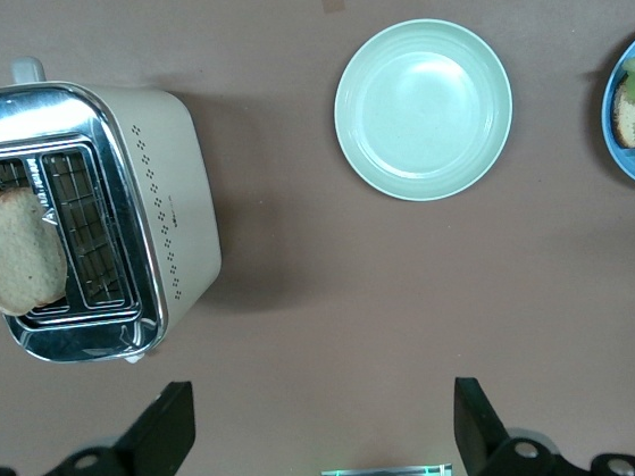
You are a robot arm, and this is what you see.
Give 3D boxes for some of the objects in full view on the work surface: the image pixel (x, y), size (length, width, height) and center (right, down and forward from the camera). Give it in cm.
1. light green plate: [424, 108]; [19.4, 19.1, 2.1]; [11.9, -14.2, 49.3] cm

